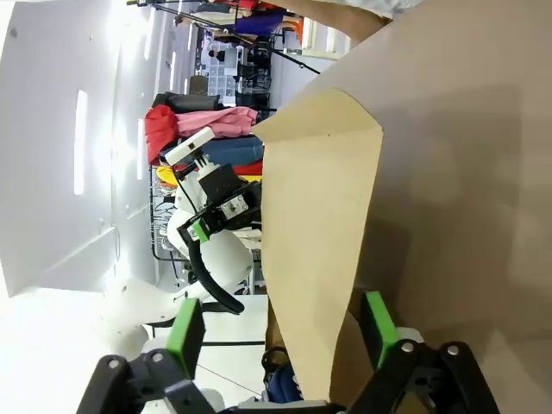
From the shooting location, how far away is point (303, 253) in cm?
21.1

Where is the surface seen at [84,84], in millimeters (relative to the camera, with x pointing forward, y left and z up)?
(2808, 2135, 1426)

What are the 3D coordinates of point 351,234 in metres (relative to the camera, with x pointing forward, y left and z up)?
(0.135, -0.033, -0.009)

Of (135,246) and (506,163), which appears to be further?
(135,246)

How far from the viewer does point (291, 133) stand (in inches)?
9.44

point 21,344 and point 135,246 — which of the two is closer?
point 21,344

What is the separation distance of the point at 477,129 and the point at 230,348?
1089 millimetres

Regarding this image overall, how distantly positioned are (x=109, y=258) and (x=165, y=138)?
8.915 ft

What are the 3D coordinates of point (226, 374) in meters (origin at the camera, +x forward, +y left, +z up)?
(1.026, 0.181, -0.589)

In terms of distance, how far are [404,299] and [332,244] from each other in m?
0.112

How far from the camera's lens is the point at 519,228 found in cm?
11.8

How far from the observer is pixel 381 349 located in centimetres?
9.9

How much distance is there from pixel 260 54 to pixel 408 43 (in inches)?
241.92

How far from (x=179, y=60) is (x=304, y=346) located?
6887 millimetres

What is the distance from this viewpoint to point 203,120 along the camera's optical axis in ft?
5.905

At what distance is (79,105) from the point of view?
9.122 feet

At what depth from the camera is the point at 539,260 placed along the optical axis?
0.342 feet

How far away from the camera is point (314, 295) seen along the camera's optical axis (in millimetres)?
182

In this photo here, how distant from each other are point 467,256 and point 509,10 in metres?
0.140

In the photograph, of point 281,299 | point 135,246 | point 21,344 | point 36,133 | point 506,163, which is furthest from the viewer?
point 135,246

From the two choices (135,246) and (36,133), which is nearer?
(36,133)

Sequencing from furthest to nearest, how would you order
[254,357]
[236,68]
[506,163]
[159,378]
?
1. [236,68]
2. [254,357]
3. [506,163]
4. [159,378]

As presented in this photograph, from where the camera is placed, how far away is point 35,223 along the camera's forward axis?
208.1 cm
